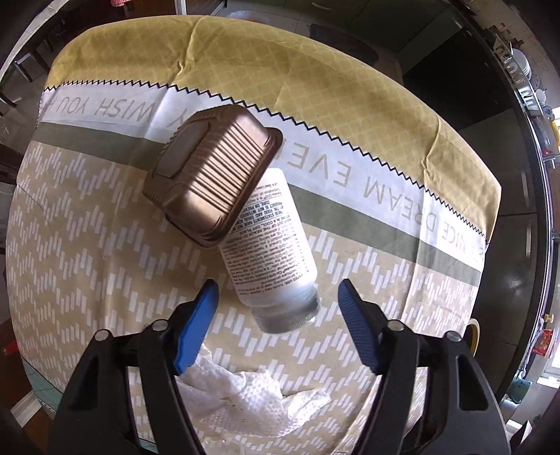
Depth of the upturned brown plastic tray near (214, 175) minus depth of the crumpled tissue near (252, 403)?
Depth difference is -29mm.

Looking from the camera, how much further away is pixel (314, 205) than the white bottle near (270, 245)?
Looks like 54mm.

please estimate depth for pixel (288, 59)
Maybe 134mm.

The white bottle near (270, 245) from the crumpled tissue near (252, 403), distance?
It comes to 113mm.

